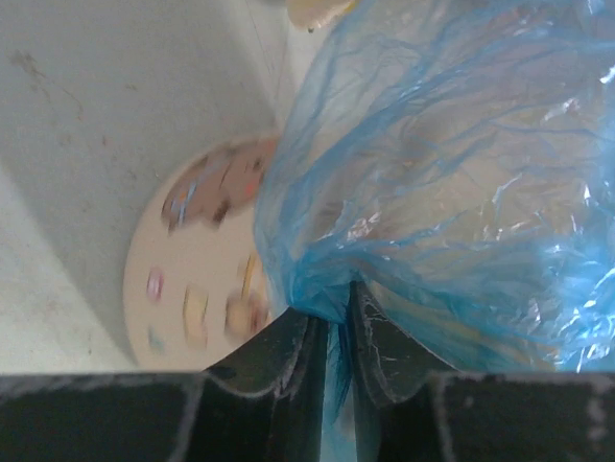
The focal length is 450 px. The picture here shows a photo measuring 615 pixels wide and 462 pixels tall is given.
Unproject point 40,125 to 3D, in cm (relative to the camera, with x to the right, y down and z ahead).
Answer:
(-13.9, -5.5, 24.4)

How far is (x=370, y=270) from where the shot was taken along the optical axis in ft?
0.440

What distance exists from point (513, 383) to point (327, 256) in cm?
10.0

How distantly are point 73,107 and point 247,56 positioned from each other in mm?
140

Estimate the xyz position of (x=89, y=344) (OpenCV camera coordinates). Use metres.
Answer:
(-0.127, 0.066, 0.271)

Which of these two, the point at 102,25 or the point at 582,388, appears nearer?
the point at 582,388

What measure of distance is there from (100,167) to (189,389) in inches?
10.43

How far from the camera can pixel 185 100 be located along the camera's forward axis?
1.015ft

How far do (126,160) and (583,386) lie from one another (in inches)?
11.27

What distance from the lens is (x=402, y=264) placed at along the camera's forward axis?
0.135m

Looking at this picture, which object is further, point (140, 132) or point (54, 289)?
point (140, 132)

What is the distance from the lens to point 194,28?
0.311 m

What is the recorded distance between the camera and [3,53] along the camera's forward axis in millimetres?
230

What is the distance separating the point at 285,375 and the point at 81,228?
23.0 centimetres

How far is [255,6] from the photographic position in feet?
1.149

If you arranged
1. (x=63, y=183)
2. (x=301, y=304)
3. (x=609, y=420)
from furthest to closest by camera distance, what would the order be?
1. (x=63, y=183)
2. (x=301, y=304)
3. (x=609, y=420)

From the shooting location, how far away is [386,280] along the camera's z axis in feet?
0.443

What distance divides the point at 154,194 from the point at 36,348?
109mm

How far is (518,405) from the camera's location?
0.031 m

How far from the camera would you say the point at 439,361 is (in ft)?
0.257

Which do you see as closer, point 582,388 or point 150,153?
point 582,388

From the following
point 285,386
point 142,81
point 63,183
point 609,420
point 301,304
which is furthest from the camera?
point 142,81

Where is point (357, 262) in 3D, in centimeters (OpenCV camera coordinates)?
(1.5, 0.9, 13.3)
